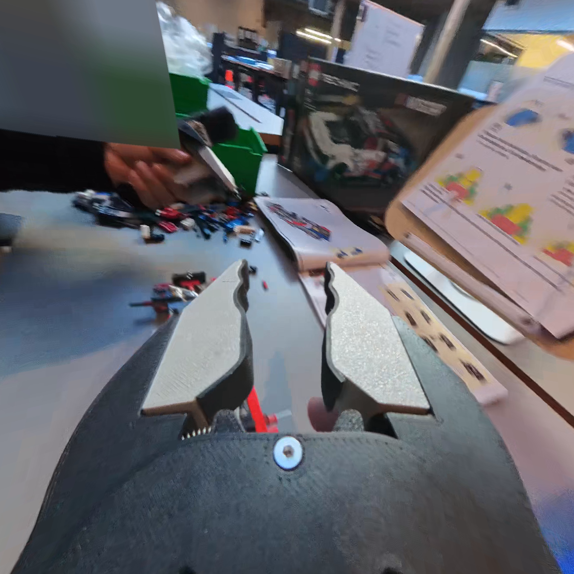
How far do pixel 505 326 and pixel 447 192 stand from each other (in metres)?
0.239

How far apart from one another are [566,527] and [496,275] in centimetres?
25.8

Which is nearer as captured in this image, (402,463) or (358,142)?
(402,463)

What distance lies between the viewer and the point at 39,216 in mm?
380

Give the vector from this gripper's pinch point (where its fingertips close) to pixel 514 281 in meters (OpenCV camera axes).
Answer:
(0.300, 0.006, 0.163)

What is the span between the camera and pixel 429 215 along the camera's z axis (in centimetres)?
39.6

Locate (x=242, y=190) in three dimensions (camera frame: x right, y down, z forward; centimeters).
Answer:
(-10.4, -22.6, 56.7)

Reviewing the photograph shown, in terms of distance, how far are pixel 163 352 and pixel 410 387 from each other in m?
0.075

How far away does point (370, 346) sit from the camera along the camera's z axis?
8.0cm

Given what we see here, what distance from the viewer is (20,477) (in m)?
0.173

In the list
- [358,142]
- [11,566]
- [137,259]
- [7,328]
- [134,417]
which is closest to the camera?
[134,417]

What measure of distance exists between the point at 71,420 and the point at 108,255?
0.229 m

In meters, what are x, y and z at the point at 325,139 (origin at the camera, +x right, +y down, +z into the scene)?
(0.097, -0.377, 0.615)

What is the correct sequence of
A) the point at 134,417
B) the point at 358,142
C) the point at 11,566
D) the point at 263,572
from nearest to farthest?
the point at 263,572 < the point at 134,417 < the point at 11,566 < the point at 358,142

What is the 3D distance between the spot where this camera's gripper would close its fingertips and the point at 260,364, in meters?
0.158

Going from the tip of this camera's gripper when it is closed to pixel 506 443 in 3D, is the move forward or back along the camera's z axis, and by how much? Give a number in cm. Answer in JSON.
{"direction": "forward", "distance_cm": 10.4}

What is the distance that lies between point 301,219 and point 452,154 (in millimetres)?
274

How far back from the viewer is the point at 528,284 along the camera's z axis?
30.8 centimetres

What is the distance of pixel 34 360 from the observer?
0.755ft

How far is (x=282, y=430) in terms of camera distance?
226 millimetres

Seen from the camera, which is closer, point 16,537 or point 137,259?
point 16,537

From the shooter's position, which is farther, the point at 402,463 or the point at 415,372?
the point at 415,372

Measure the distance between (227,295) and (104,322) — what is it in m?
0.250

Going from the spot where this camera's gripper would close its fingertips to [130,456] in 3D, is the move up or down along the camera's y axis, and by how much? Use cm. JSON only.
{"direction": "down", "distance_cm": 5.1}

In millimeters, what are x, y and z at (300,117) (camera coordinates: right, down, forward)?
(37, -463, 657)

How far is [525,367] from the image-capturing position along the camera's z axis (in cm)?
34.0

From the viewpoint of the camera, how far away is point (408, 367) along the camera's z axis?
0.073m
